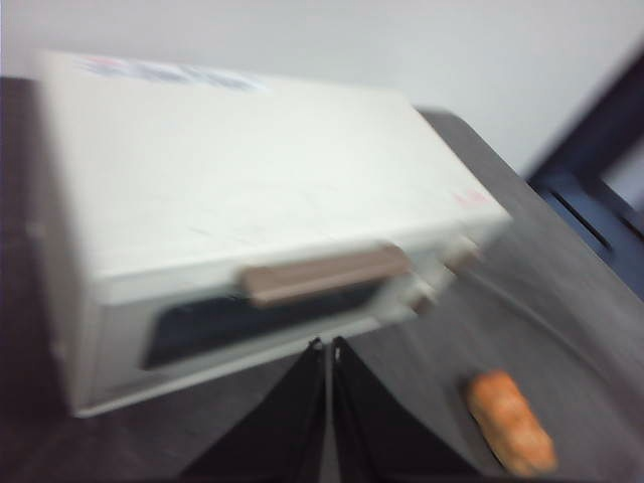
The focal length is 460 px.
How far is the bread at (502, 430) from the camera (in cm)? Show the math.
Physical span ≈ 6.2 cm
Edge pixels: (485, 441), (533, 411)
Apparent span = sqrt((533 - 485)^2 + (441 - 411)^2) = 57 px
Distance from the camera = focal length * physical span / apparent span = 460 * 6.2 / 57 = 50.0 cm
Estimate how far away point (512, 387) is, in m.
0.526
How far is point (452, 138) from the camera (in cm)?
104.8
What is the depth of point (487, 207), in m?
0.428
